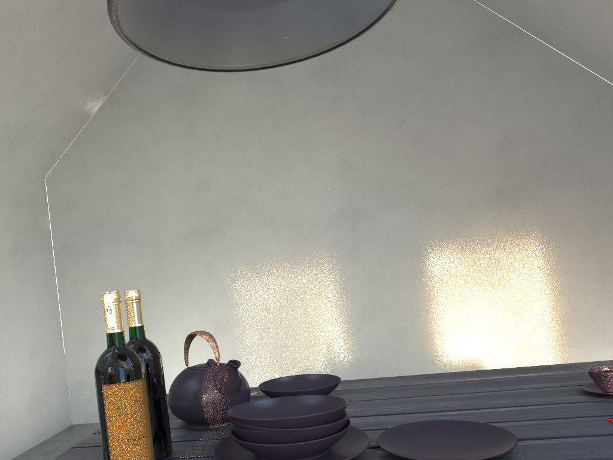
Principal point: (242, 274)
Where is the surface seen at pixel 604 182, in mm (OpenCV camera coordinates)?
(2910, -734, 4192)

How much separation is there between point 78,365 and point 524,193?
4209mm

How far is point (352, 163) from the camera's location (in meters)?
4.52

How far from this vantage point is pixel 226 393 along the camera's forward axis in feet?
4.05

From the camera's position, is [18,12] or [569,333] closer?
[18,12]

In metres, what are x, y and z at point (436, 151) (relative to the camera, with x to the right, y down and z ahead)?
(1.65, -1.04, 4.41)

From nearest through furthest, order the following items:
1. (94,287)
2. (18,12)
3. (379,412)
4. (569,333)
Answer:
1. (379,412)
2. (18,12)
3. (569,333)
4. (94,287)

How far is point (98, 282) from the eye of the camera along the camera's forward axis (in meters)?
4.91

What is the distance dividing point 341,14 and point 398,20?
4.15m

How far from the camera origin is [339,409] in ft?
3.00

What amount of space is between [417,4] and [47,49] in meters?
3.05

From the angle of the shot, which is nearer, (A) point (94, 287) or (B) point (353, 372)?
(B) point (353, 372)

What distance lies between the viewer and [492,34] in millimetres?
4335

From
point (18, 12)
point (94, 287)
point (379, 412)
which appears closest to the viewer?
point (379, 412)

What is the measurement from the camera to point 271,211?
15.2ft

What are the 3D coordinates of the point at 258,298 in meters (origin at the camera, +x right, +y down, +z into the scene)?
(0.14, 0.21, 4.66)

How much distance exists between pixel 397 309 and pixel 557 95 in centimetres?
217

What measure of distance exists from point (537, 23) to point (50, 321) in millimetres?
4800

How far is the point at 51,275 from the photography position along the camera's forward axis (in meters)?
4.91

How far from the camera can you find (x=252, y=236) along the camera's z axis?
15.3ft

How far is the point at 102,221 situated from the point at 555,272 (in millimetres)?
3934

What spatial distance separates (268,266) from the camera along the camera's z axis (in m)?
4.65
